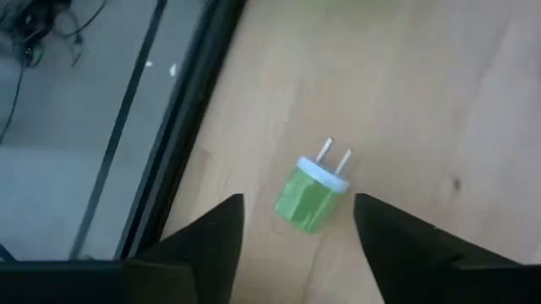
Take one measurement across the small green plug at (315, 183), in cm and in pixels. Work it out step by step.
Actual span ≈ 2.7 cm
Edge pixels: (293, 170), (339, 198)
Span in the image = √((339 − 293)² + (198 − 170)²) = 54 px
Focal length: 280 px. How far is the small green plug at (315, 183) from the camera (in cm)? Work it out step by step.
Depth = focal length × actual span ÷ span in the image = 280 × 2.7 ÷ 54 = 14.0 cm
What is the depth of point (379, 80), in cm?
15.7
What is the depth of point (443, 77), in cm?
14.5
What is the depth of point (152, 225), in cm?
19.9
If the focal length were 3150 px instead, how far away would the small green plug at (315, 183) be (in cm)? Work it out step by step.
Depth = focal length × actual span ÷ span in the image = 3150 × 2.7 ÷ 54 = 157.5 cm
